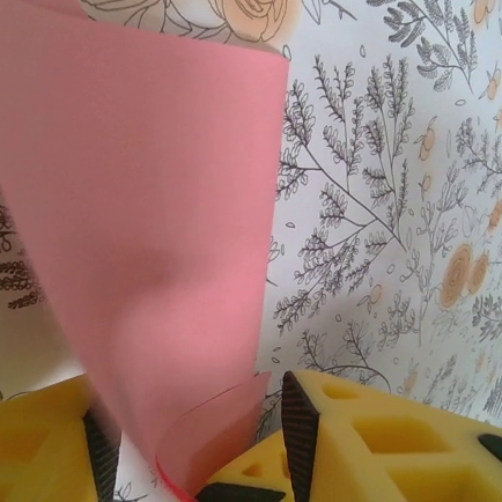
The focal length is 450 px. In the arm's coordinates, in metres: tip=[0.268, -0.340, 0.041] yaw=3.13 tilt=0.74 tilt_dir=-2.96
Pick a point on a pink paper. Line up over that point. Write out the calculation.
Pink paper: at (132, 140)
Spot straight below the gripper: (140, 346)
Gap right in the picture ≈ 0.000 m
Gap up in the picture ≈ 0.050 m
Picture right, in the arm's axes = (cos(yaw), sin(yaw)) = (cos(3.13), sin(3.13)) = (-1.000, 0.012)
Picture up, in the arm's axes = (-sin(yaw), cos(yaw)) = (-0.012, -1.000)
Move = gap right × picture right + gap up × picture up = 0.000 × (-1.000, 0.012) + 0.050 × (-0.012, -1.000) = (-0.001, -0.050) m
New position = tip + move = (0.268, -0.340) + (-0.001, -0.050) = (0.267, -0.390) m
Length of the move = √((-0.001)² + (-0.050)²) = 0.050 m
Lined up before the move (within 0.02 m)? 0.050 ≥ 0.02, so no
